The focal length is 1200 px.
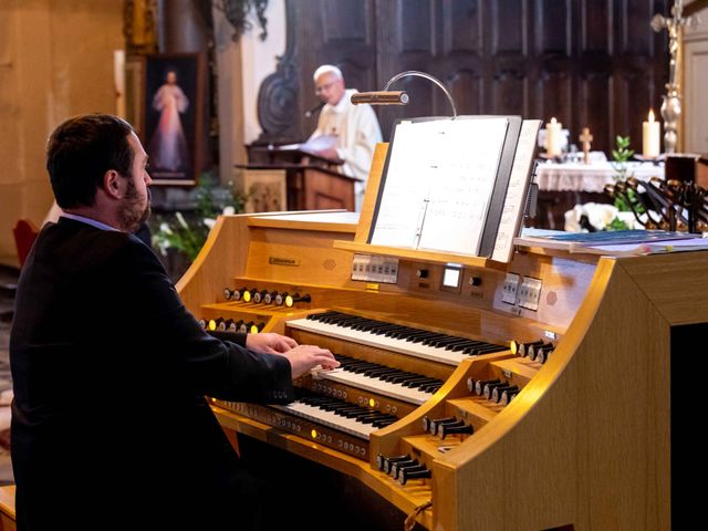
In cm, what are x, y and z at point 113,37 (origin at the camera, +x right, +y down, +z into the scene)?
(-263, -250, 1309)

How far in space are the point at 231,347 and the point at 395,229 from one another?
77 centimetres

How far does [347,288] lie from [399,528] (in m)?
0.80

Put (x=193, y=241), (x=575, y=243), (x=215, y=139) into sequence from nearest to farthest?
1. (x=575, y=243)
2. (x=193, y=241)
3. (x=215, y=139)

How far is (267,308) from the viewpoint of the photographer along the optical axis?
409 centimetres

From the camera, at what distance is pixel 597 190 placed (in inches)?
372

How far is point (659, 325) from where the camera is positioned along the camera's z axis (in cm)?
273

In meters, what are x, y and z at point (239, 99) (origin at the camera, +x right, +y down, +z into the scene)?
(-1.17, -1.70, 12.23)

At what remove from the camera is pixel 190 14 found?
12.3 m

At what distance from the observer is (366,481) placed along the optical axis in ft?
9.95

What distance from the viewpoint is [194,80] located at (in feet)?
35.7

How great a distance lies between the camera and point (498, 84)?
13.4 m

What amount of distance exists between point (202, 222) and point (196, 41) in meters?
2.24

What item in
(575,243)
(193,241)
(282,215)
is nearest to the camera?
(575,243)

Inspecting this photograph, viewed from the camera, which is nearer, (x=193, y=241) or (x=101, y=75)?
(x=193, y=241)

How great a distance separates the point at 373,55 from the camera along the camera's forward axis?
1279 cm

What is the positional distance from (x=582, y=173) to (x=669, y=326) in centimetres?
665

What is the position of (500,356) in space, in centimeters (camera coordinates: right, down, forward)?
(38, 24, 309)

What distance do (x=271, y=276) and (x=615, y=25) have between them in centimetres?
1036

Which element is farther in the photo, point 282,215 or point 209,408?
point 282,215

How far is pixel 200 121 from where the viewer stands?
35.9ft

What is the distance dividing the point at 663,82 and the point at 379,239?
36.1ft

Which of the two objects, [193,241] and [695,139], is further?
[695,139]
